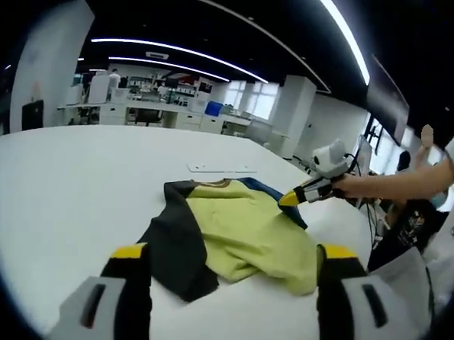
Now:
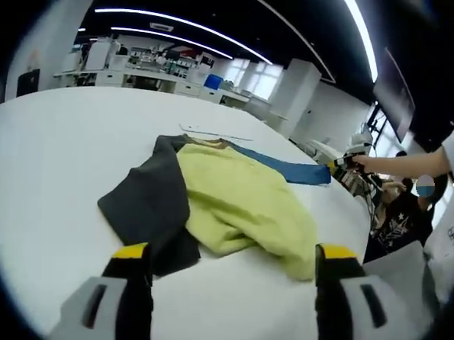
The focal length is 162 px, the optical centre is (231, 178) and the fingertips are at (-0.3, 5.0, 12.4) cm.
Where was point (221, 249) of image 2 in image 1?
[234, 277]
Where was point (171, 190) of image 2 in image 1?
[190, 237]
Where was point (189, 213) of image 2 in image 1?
[206, 253]
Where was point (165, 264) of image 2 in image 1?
[192, 292]
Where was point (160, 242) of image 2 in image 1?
[187, 278]
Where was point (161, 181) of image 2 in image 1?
[181, 231]
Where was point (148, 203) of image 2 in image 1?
[172, 249]
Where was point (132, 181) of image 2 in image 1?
[155, 231]
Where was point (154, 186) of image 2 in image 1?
[175, 234]
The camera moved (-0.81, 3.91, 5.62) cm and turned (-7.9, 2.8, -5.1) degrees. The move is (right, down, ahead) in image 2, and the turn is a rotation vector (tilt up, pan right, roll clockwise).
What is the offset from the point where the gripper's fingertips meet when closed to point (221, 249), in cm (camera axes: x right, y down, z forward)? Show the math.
In image 1: (234, 277)
Lens distortion: too large to triangulate
Depth: about 18.7 cm
Right of the camera: about -1.2 cm
Down from the camera: about 8.9 cm
Offset = (right, down, depth) - fingertips = (-1.2, 8.9, 18.7) - (-0.3, 5.0, 12.4) = (-0.9, 3.9, 6.3) cm
Between the fingers? no
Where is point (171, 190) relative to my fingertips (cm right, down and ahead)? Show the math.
In image 1: (190, 237)
Lens distortion: too large to triangulate
Depth: about 21.4 cm
Right of the camera: about -8.4 cm
Down from the camera: about 1.6 cm
Offset = (right, down, depth) - fingertips = (-8.4, 1.6, 21.4) - (-0.3, 5.0, 12.4) = (-8.1, -3.4, 9.0) cm
Between the fingers? no
